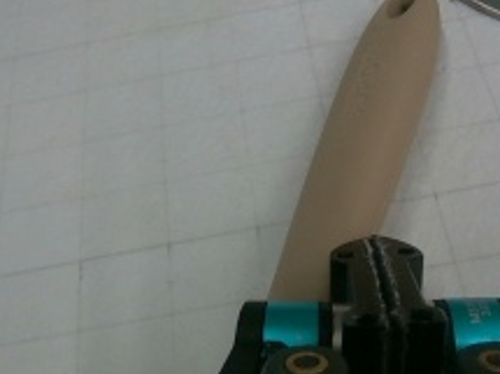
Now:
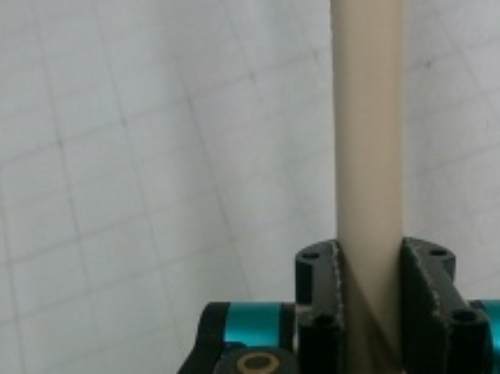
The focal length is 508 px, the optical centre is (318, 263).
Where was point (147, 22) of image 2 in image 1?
[61, 142]
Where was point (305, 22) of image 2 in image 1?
[255, 179]
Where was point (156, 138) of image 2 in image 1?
[20, 317]
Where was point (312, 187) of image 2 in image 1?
out of view
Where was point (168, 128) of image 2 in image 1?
[38, 306]
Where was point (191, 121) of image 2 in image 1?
[70, 302]
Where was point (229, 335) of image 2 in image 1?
on the gripper
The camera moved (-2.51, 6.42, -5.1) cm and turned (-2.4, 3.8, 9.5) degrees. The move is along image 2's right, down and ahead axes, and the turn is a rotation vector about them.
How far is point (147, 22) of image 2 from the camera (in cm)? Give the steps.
Match in image 1: (61, 142)
Lens distortion: small
Without the rotation = (61, 142) rotated by (2.4, -3.8, -9.5) degrees = (-5, 164)
Parallax in x = -5 - 147 = -152 px
Pixels from centre = -5 - 318 = -323 px
Depth = (focal length * move right - pixels from centre * move ahead) / parallax = (508 * (-2.51) - (-323) * (-5.1)) / (-152) = (-1275.08 - 1647.3) / (-152) = -2922.38 / (-152) = 19.2 cm
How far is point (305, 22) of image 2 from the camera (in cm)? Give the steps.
Match in image 1: (255, 179)
Lens distortion: small
Without the rotation = (255, 179) rotated by (2.4, -3.8, -9.5) degrees = (205, 171)
Parallax in y = 171 - 22 = 149 px
Pixels from centre = 171 - 263 = -92 px
Depth = (focal length * move down - pixels from centre * move ahead) / parallax = (508 * 6.42 - (-92) * (-5.1)) / 149 = (3261.36 - 469.2) / 149 = 2792.16 / 149 = 18.7 cm
